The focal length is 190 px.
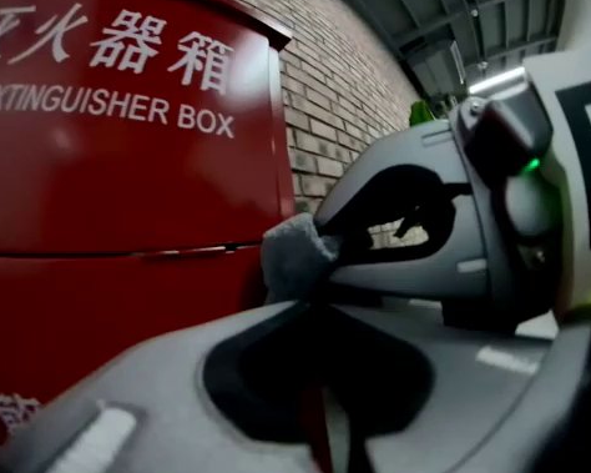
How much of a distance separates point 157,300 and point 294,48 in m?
0.757

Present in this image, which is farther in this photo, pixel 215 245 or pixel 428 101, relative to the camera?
pixel 428 101

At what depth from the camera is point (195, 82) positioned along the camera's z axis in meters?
0.098

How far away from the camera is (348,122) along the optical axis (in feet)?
1.962

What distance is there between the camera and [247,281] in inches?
4.87

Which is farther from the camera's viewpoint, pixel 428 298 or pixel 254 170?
pixel 254 170

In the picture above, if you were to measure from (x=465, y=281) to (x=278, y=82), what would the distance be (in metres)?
0.212

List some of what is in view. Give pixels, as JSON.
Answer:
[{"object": "red metal fire extinguisher box", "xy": [85, 190]}]

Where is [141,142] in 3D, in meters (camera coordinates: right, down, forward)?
(-0.088, -0.049, 0.081)

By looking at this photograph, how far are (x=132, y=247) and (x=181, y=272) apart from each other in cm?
2.9

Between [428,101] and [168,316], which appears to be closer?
[168,316]

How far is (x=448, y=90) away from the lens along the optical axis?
2.078 m

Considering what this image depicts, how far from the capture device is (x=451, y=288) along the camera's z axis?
0.228ft

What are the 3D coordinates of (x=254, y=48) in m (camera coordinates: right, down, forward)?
(-0.043, -0.183, 0.129)

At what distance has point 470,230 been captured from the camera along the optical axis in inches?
2.52

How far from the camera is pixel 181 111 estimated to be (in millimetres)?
94

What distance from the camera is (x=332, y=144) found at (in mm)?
519

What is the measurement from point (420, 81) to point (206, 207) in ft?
12.108
